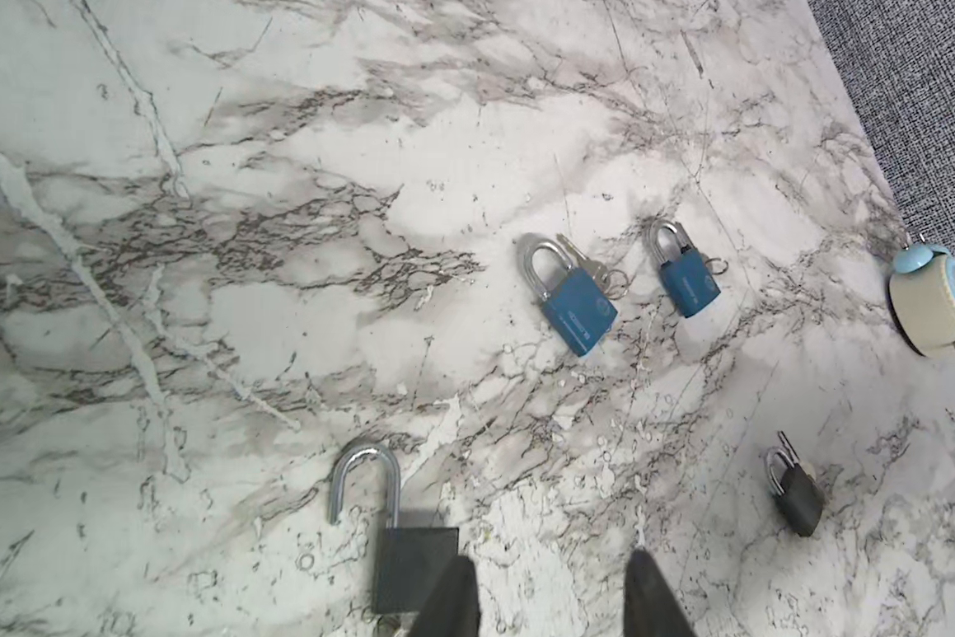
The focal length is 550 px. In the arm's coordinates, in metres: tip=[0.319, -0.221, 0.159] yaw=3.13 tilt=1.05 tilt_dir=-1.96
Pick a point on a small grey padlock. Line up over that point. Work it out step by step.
Small grey padlock: pixel (417, 552)
Where the gripper would land: (322, 579)
Error right in the picture ≈ 0.032 m
Error up in the picture ≈ 0.008 m
Picture right, in the arm's axes = (cos(yaw), sin(yaw)) = (cos(3.13), sin(3.13)) = (-1.000, 0.012)
Picture up, in the arm's axes = (-sin(yaw), cos(yaw)) = (-0.012, -1.000)
Move = error right × picture right + error up × picture up = 0.032 × (-1.000, 0.012) + 0.008 × (-0.012, -1.000) = (-0.032, -0.008) m
Goal = tip + move = (0.319, -0.221) + (-0.032, -0.008) = (0.287, -0.229) m
Length of the move = √((-0.032)² + (-0.008)²) = 0.033 m
Lined up to begin with (within 0.02 m)? 0.033 ≥ 0.02, so no
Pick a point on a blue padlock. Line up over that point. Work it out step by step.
Blue padlock: pixel (576, 305)
Where the gripper would land: (322, 579)
Error right in the picture ≈ 0.109 m
Error up in the picture ≈ 0.122 m
Picture right, in the arm's axes = (cos(yaw), sin(yaw)) = (cos(3.13), sin(3.13)) = (-1.000, 0.012)
Picture up, in the arm's axes = (-sin(yaw), cos(yaw)) = (-0.012, -1.000)
Move = error right × picture right + error up × picture up = 0.109 × (-1.000, 0.012) + 0.122 × (-0.012, -1.000) = (-0.110, -0.121) m
Goal = tip + move = (0.319, -0.221) + (-0.110, -0.121) = (0.209, -0.342) m
Length of the move = √((-0.110)² + (-0.121)²) = 0.164 m
Lined up to begin with (within 0.02 m)? 0.164 ≥ 0.02, so no
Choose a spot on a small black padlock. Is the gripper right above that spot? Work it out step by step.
Small black padlock: pixel (796, 494)
Where the gripper would land: (322, 579)
Error right in the picture ≈ 0.278 m
Error up in the picture ≈ 0.042 m
Picture right, in the arm's axes = (cos(yaw), sin(yaw)) = (cos(3.13), sin(3.13)) = (-1.000, 0.012)
Picture up, in the arm's axes = (-sin(yaw), cos(yaw)) = (-0.012, -1.000)
Move = error right × picture right + error up × picture up = 0.278 × (-1.000, 0.012) + 0.042 × (-0.012, -1.000) = (-0.279, -0.039) m
Goal = tip + move = (0.319, -0.221) + (-0.279, -0.039) = (0.040, -0.260) m
Length of the move = √((-0.279)² + (-0.039)²) = 0.282 m
Lined up (within 0.02 m)? 0.282 ≥ 0.02, so no
